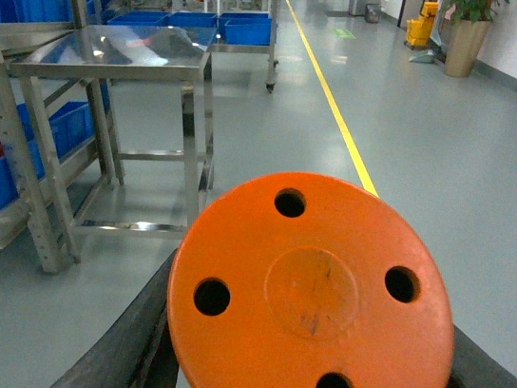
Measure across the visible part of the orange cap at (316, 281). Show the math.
True span ≈ 4.7 cm
Edge pixels: (168, 281), (443, 281)
Span in pixels = 443 - 168 = 275 px
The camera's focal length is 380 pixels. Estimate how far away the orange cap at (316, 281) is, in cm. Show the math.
Depth = focal length × true span / span in pixels = 380 × 4.7 / 275 = 6.5 cm
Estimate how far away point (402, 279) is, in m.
0.068
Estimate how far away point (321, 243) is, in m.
0.067
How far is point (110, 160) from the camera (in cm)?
191.6
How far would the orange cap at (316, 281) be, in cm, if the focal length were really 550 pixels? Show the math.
Depth = focal length × true span / span in pixels = 550 × 4.7 / 275 = 9.4 cm
